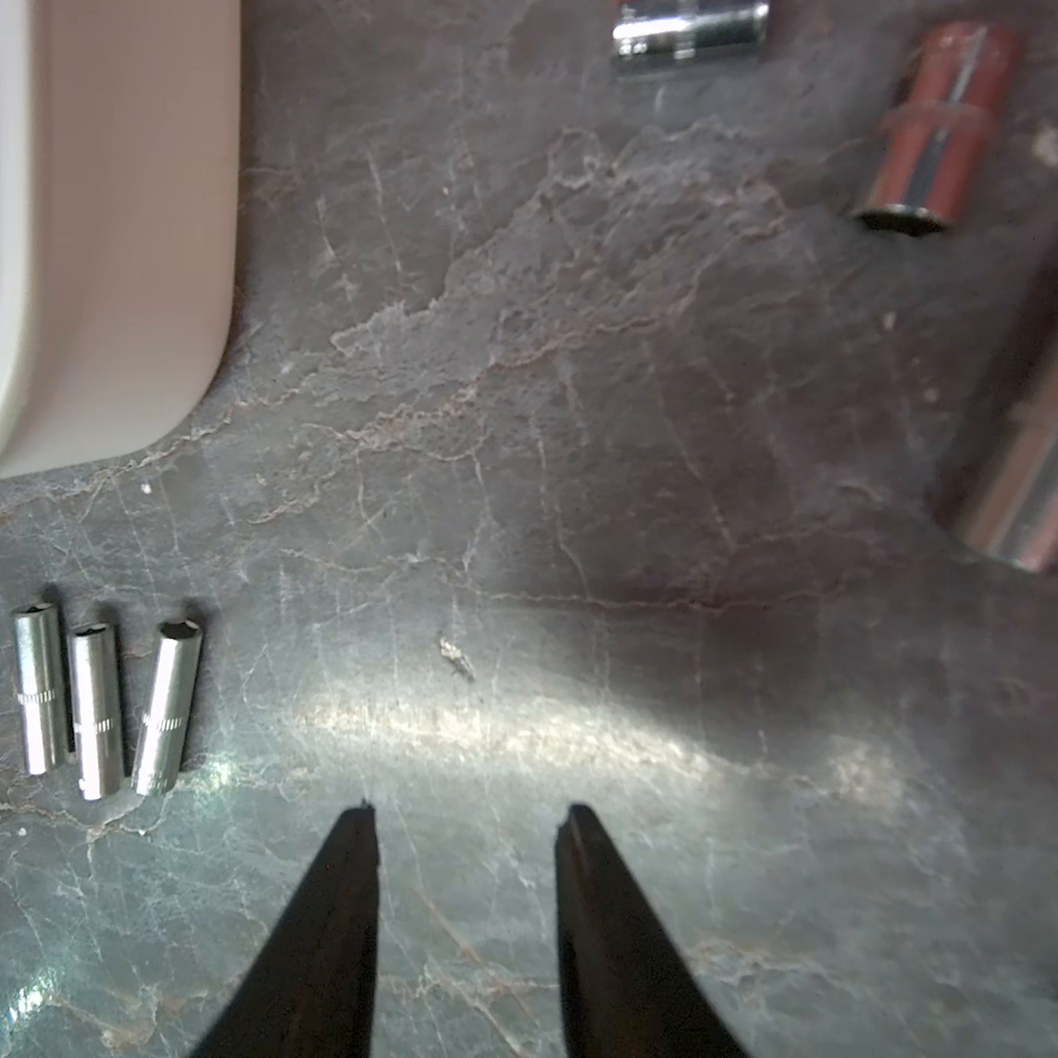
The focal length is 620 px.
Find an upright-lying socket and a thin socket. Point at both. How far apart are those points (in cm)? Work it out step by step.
Upright-lying socket: pixel (94, 639), depth ≈ 17.7 cm
Thin socket: pixel (181, 635), depth ≈ 16.7 cm
Offset in the image plane ≈ 3.0 cm
Depth offset = 17.7 - 16.7 = 1.0 cm
Distance = √(offset in the image plane² + depth offset²) = √(3.0² + 1.0²) = 3.2 cm
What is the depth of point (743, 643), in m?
0.126
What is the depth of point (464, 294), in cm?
13.8
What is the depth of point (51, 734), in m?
0.188
